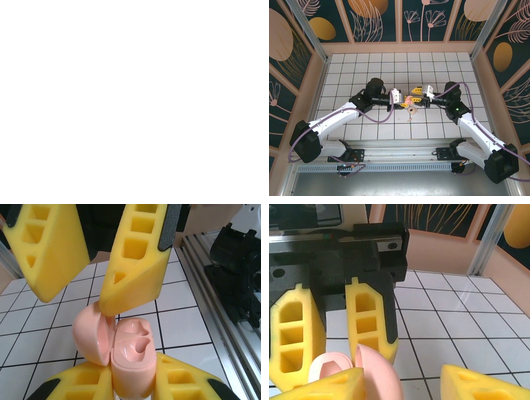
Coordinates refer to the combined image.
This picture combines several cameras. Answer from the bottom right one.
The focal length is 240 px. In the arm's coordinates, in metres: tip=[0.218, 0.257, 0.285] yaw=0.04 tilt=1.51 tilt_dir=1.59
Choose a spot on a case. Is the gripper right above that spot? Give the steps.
Case: at (382, 390)
Spot straight below the gripper: (399, 385)
Error right in the picture: about -0.007 m
Error up in the picture: about -0.004 m
Picture right, in the arm's axes = (cos(yaw), sin(yaw)) = (cos(0.04), sin(0.04)) = (0.999, 0.040)
Picture up, in the arm's axes = (-sin(yaw), cos(yaw)) = (-0.040, 0.999)
Move = error right * picture right + error up * picture up = -0.007 * (0.999, 0.040) + (-0.004) * (-0.040, 0.999) = (-0.007, -0.004) m
Goal = tip + move = (0.218, 0.257) + (-0.007, -0.004) = (0.211, 0.253) m
Distance to move = sqrt((-0.007)^2 + (-0.004)^2) = 0.008 m
Lined up (within 0.02 m)? 0.008 < 0.02, so yes
